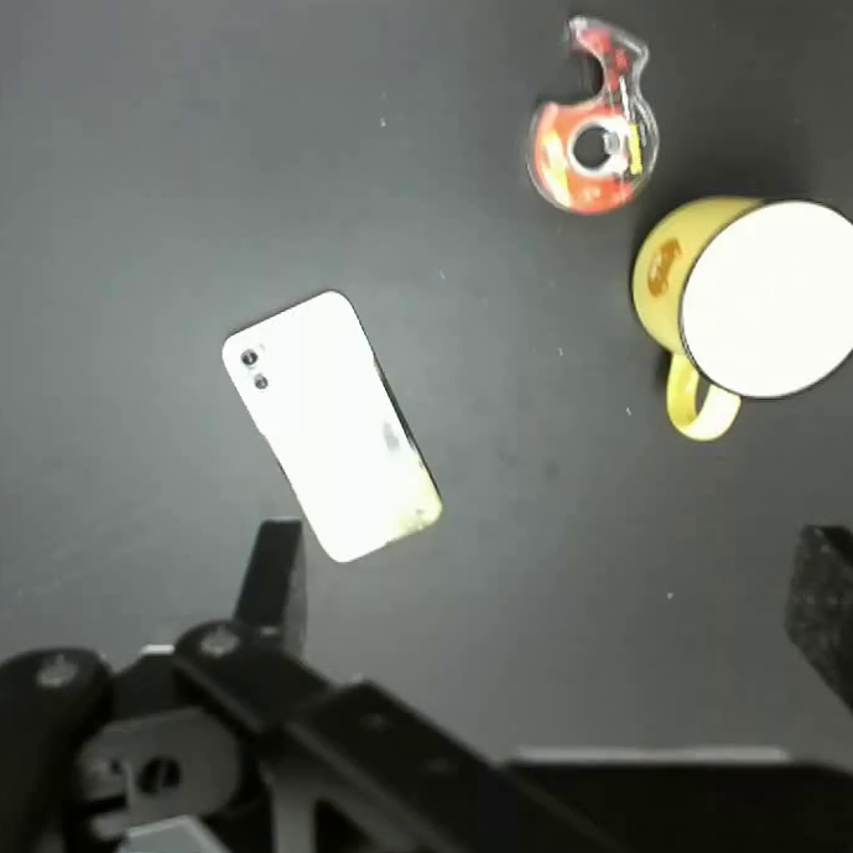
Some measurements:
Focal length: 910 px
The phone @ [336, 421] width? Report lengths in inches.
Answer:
2.9 inches or so.
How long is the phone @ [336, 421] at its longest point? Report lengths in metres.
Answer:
It measures roughly 0.151 metres.
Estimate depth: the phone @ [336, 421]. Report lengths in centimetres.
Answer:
Its depth is about 51.5 centimetres.
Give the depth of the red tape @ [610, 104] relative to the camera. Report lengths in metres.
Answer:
It's 0.462 metres away.
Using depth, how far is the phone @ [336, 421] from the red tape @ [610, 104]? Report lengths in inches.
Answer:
That's roughly 8.7 inches.
